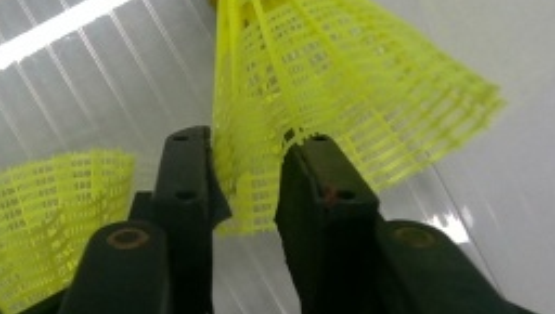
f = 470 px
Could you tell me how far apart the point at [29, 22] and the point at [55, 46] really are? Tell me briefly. The distance separating the point at [29, 22] and the point at [55, 46] is roughly 1 centimeter.
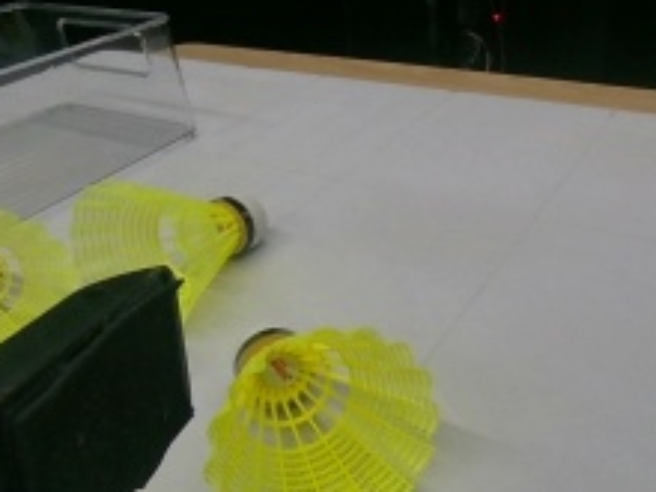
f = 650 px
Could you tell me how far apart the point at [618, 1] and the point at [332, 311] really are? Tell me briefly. The distance separating the point at [618, 1] and the point at [332, 311] is roughly 151 centimeters.
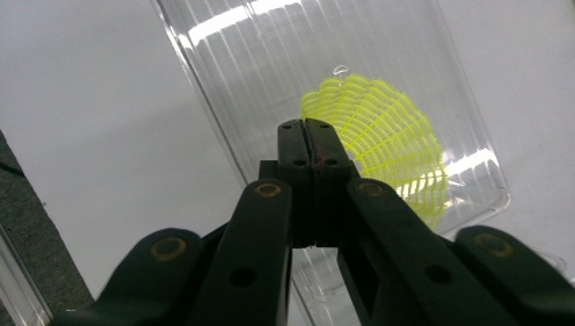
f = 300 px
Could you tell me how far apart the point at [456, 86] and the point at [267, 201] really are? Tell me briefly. The distance separating the point at [456, 86] and the point at [267, 201] is roughly 18 centimeters.
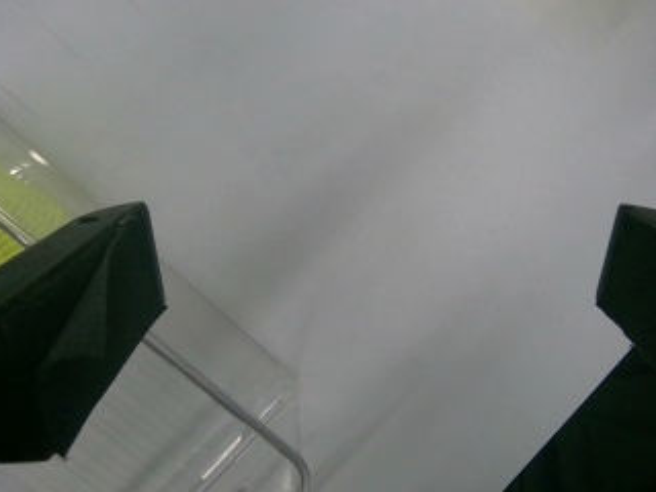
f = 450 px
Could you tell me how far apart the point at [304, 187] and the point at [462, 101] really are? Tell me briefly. The distance separating the point at [304, 187] and the point at [462, 101] is roughly 8 centimeters.
